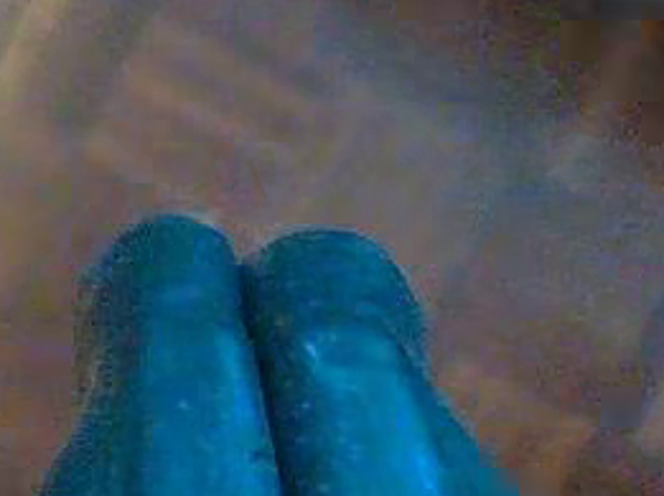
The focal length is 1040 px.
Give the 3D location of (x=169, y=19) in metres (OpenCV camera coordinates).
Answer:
(-0.106, -0.149, 0.651)

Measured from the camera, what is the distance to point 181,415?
0.219 feet

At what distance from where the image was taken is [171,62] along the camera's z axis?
0.650m

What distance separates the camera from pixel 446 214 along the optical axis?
2.210ft

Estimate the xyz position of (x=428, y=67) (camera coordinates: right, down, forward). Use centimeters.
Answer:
(6.0, -11.7, 67.3)

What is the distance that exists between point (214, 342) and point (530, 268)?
2.037 ft

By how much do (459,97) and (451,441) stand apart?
2.049ft

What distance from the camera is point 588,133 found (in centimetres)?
68.6

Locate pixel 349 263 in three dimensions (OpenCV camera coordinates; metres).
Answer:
(0.001, 0.001, 0.080)

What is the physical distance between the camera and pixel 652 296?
0.689 metres

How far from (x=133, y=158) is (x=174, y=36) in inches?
3.30

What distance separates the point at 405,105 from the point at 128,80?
0.588 ft

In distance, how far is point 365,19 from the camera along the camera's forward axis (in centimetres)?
66.8

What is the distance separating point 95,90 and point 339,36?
16.2 centimetres

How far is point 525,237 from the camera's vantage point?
2.231 feet

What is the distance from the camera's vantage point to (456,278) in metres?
0.674

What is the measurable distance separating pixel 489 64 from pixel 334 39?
10.1cm

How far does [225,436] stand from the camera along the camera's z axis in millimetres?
66
